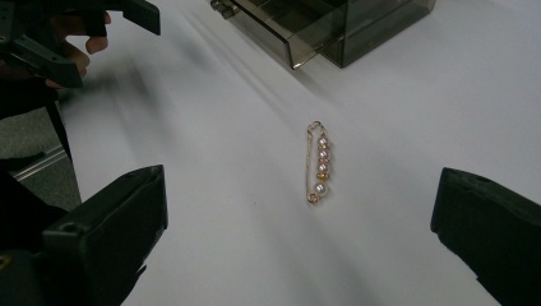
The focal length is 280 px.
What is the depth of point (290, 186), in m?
0.227
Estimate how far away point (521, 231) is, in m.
0.064
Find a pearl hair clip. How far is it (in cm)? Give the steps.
Pixel: (317, 191)
Edges: (306, 163), (329, 163)
Span in the image = 329 − 306 = 23 px
Real span ≈ 1.9 cm
Distance from the camera = focal length × real span / span in the image = 280 × 1.9 / 23 = 23.1 cm
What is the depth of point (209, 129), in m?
0.274
